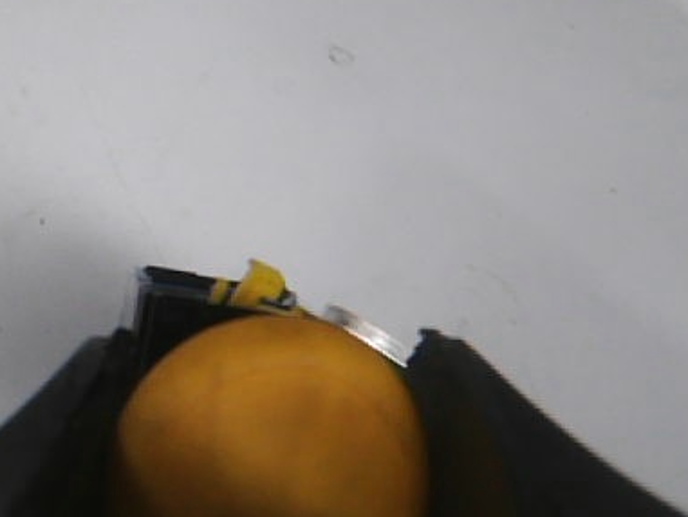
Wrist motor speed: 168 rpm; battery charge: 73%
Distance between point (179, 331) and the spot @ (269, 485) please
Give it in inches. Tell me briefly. Estimated: 1.8 inches.
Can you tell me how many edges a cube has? A cube has 12 edges.
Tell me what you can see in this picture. A blurry, rounded orange object sits close to the camera between dark shapes, with a small black and yellow item and a silvery piece behind it on a pale, lightly marked surface.
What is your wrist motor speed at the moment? My wrist motor speed is 168 rpm.
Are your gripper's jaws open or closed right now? They look open, with a rounded orange object between the dark parts at the bottom of the view.
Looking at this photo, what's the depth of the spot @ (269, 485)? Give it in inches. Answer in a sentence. The depth is 4.0 inches.
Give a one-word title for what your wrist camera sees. Closeup
